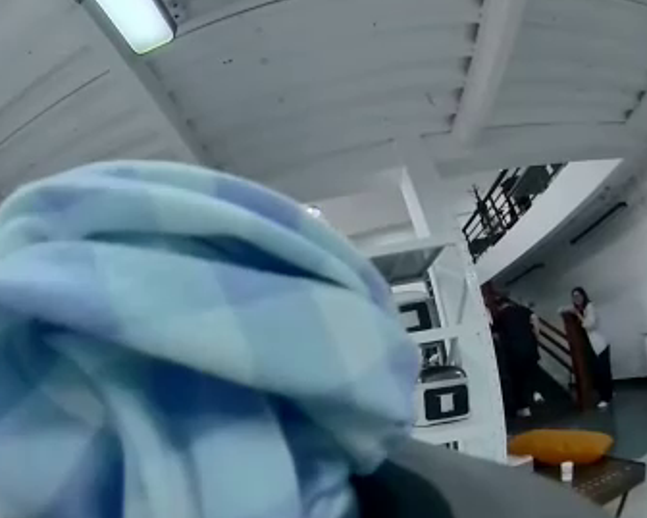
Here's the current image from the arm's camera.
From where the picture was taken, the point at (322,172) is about 225cm away.
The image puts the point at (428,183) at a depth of 207cm.
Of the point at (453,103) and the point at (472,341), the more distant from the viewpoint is the point at (453,103).
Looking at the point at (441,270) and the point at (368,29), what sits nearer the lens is the point at (368,29).
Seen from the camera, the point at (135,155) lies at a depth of 175cm.
